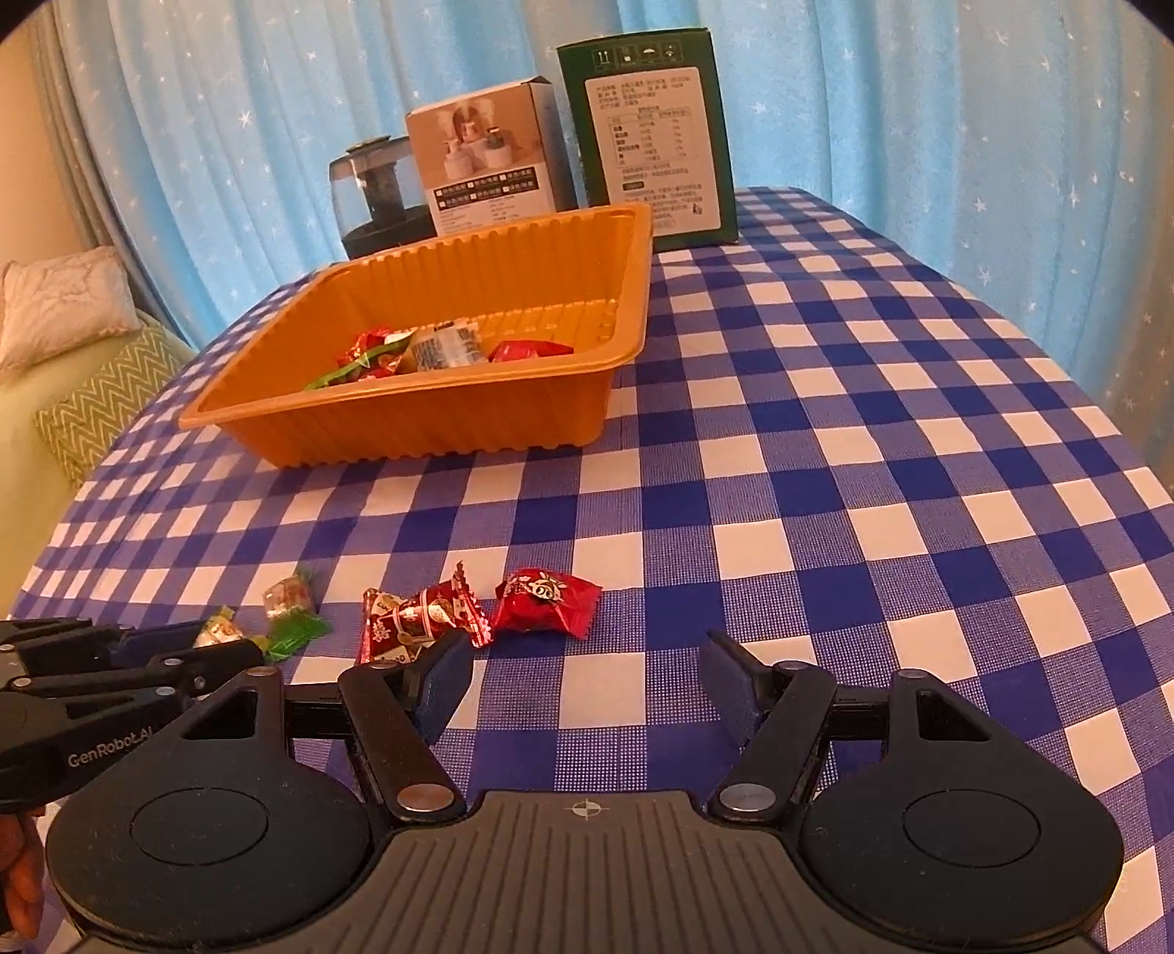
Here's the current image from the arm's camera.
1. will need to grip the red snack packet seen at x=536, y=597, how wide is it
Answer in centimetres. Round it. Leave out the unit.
2
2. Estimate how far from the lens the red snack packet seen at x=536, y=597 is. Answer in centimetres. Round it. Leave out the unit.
18
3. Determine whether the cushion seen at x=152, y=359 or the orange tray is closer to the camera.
orange tray
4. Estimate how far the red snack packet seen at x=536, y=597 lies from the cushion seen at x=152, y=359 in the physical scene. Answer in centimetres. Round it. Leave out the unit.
134
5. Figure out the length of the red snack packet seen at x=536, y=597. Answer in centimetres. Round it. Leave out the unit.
3
